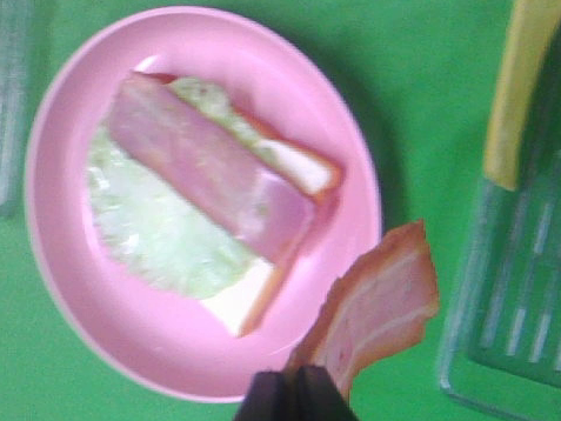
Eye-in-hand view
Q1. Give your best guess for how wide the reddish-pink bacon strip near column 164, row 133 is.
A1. ~0.04 m

